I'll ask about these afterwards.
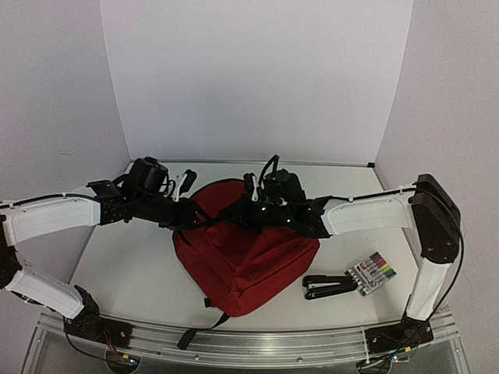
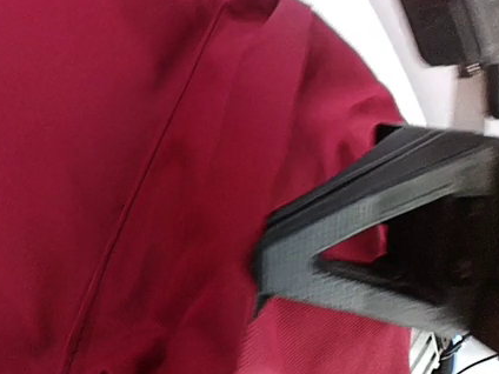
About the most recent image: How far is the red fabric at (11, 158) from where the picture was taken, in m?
About 0.142 m.
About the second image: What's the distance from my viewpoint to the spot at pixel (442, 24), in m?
Somewhere near 0.118 m.
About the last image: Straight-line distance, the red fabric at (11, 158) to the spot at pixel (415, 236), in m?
Around 0.155 m.
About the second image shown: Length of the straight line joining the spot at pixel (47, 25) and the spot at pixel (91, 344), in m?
Estimated: 0.144 m.
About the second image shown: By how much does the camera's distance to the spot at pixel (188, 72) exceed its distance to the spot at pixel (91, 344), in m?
Just about 0.059 m.
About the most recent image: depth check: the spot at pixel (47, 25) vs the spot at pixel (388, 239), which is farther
The spot at pixel (47, 25) is the farther one.
